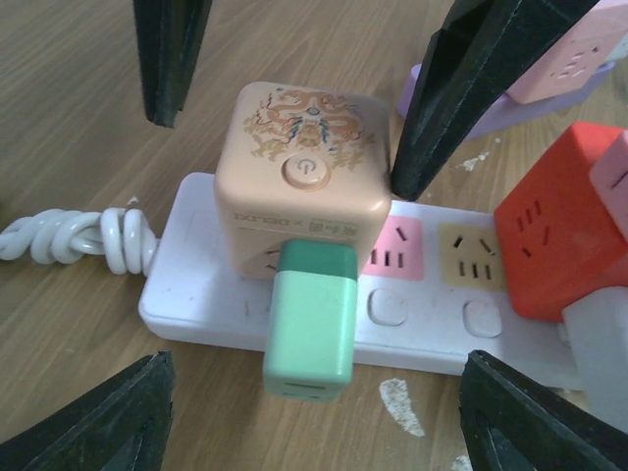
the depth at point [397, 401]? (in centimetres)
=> 17.4 centimetres
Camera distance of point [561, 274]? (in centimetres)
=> 13.9 centimetres
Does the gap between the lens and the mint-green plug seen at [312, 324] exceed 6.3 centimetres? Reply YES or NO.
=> YES
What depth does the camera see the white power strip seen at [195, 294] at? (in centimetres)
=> 15.9 centimetres
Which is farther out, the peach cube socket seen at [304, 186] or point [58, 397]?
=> point [58, 397]
